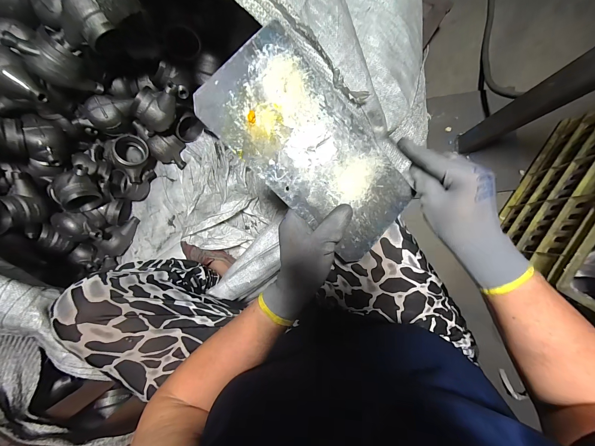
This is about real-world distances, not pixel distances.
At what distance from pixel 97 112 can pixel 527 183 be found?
114.8 cm

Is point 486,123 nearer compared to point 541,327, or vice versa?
point 541,327

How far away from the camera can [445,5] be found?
2.175ft

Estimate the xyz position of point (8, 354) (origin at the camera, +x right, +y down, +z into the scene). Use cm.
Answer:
(-50.6, 22.9, 45.0)

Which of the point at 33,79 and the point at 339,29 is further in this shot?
the point at 33,79

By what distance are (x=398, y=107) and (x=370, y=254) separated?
1.019 ft

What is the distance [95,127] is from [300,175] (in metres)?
0.714

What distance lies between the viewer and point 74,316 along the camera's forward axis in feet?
1.002

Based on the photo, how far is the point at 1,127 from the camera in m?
0.588

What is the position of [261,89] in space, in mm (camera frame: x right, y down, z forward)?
(-34, -126, 243)

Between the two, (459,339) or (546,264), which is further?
(546,264)

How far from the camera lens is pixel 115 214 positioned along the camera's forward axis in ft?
2.471

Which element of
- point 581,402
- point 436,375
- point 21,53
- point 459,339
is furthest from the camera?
point 21,53

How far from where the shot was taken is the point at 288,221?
267 millimetres

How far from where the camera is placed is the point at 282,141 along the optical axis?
255 mm

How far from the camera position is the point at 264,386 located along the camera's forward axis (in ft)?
1.017

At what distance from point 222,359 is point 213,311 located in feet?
0.432

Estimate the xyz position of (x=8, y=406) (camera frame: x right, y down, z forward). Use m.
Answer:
(-0.485, 0.308, 0.431)

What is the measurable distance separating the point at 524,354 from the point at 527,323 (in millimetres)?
34

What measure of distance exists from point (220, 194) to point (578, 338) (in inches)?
27.32

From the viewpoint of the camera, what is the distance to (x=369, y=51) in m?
0.452

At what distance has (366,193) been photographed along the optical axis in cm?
28.7

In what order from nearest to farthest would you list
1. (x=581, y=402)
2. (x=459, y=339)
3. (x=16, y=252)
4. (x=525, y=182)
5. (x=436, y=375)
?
(x=436, y=375)
(x=581, y=402)
(x=459, y=339)
(x=16, y=252)
(x=525, y=182)
